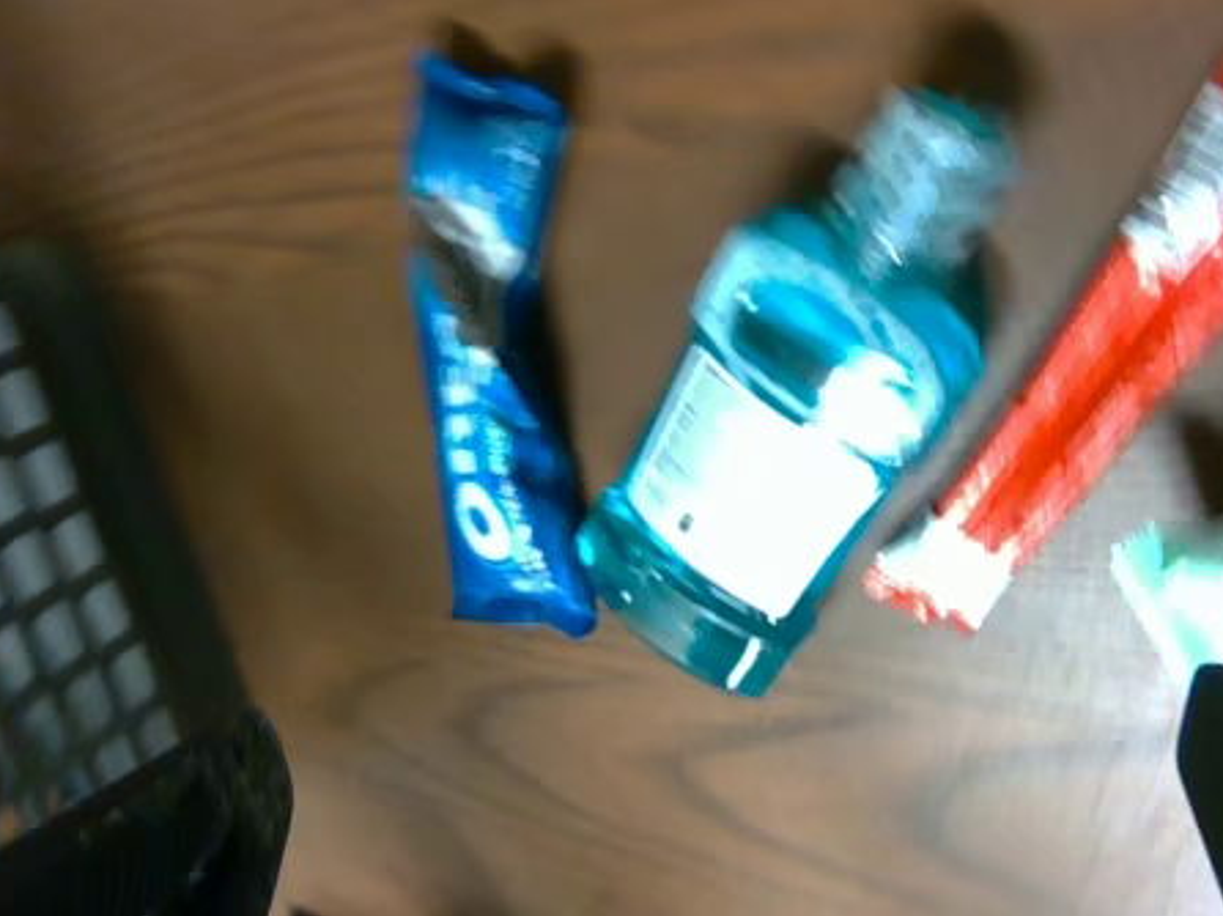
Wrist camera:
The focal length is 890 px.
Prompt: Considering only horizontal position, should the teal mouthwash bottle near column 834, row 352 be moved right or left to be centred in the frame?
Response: left

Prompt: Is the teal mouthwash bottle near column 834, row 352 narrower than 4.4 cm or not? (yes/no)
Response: no

